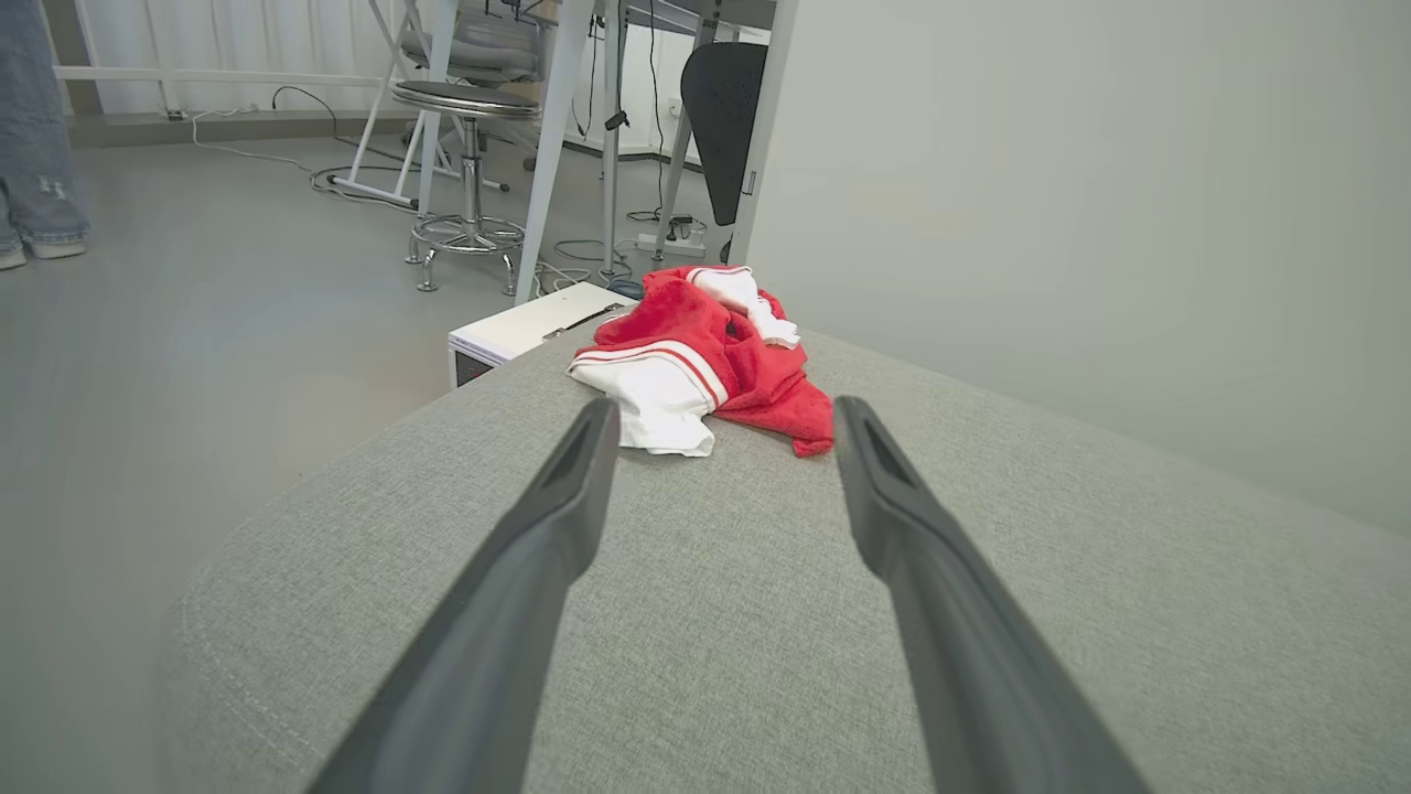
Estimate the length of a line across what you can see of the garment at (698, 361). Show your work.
Physical size ~ 17.5 cm
Edge pixels: (572, 361), (804, 361)
Apparent size = 804 - 572 = 232 px
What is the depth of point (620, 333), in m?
0.43
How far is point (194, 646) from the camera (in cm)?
23.2
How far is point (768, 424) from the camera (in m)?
0.36
